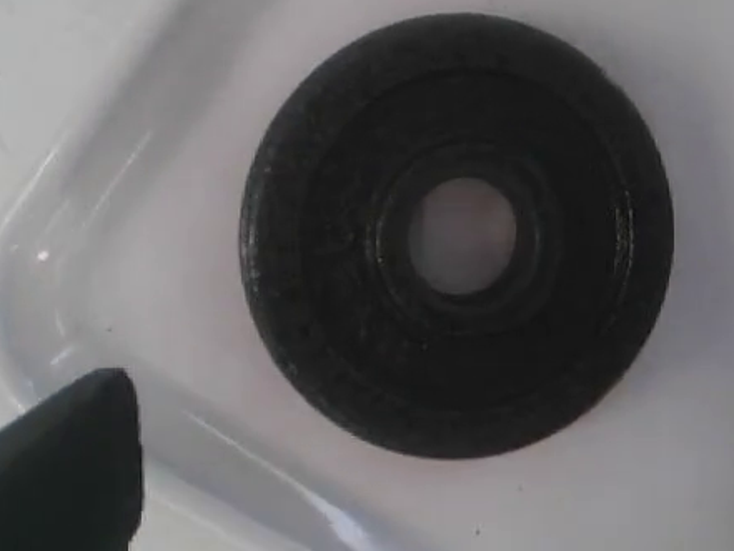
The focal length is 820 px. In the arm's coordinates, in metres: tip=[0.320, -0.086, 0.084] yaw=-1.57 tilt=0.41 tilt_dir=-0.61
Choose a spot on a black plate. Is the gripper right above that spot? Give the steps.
Black plate: pixel (458, 232)
Going straight down, the gripper lands at: (388, 354)
Offset right in the image ~ 0.017 m
Offset up in the image ~ 0.024 m
Image right, in the arm's axes = (cos(yaw), sin(yaw)) = (cos(-1.57), sin(-1.57)) = (0.001, -1.000)
Image up, in the arm's axes = (-sin(yaw), cos(yaw)) = (1.000, 0.001)
Move = offset right * image right + offset up * image up = 0.017 * (0.001, -1.000) + 0.024 * (1.000, 0.001) = (0.024, -0.017) m
Target = tip + move = (0.320, -0.086) + (0.024, -0.017) = (0.344, -0.103) m
Length of the move = sqrt(0.024**2 + (-0.017)**2) = 0.029 m
Lined up (within 0.02 m)? 0.029 >= 0.02, so no
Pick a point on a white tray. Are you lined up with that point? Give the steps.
White tray: pixel (45, 295)
Going straight down, the gripper lands at: (388, 354)
Offset right in the image ~ -0.068 m
Offset up in the image ~ 0.012 m
Image right, in the arm's axes = (cos(yaw), sin(yaw)) = (cos(-1.57), sin(-1.57)) = (0.001, -1.000)
Image up, in the arm's axes = (-sin(yaw), cos(yaw)) = (1.000, 0.001)
Move = offset right * image right + offset up * image up = -0.068 * (0.001, -1.000) + 0.012 * (1.000, 0.001) = (0.012, 0.068) m
Target = tip + move = (0.320, -0.086) + (0.012, 0.068) = (0.332, -0.018) m
Length of the move = sqrt(0.012**2 + 0.068**2) = 0.069 m
Lined up (within 0.02 m)? 0.069 >= 0.02, so no
